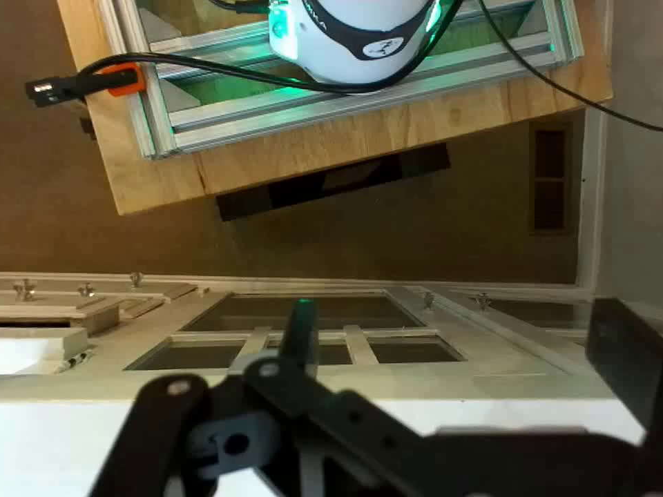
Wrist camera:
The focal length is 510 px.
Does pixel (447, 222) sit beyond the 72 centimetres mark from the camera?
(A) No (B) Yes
(B) Yes
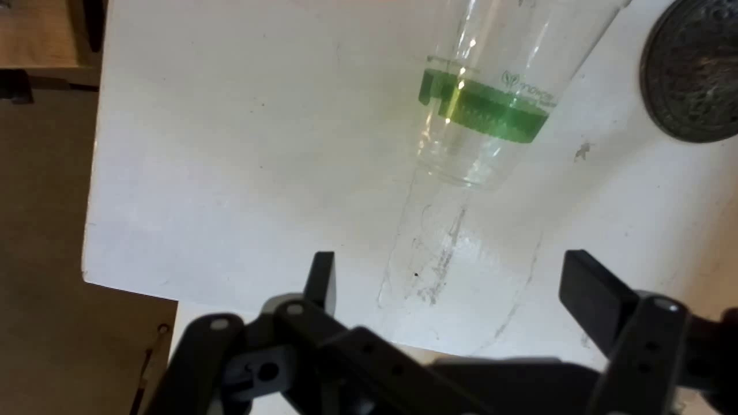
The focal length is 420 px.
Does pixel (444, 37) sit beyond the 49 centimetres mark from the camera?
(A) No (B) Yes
(A) No
